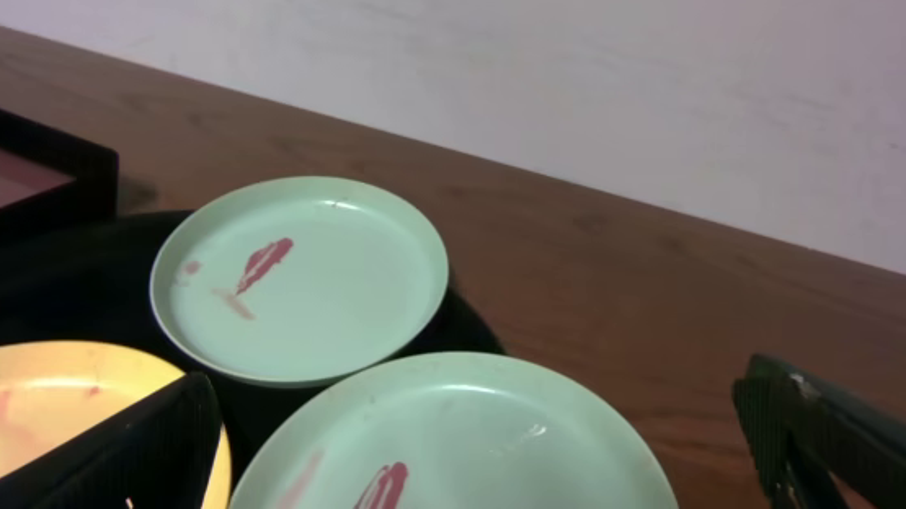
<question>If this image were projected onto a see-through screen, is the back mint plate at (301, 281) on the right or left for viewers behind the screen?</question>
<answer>right</answer>
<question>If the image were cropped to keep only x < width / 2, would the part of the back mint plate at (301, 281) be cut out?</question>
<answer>no</answer>
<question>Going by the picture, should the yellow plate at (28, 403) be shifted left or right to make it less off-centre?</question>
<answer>right</answer>
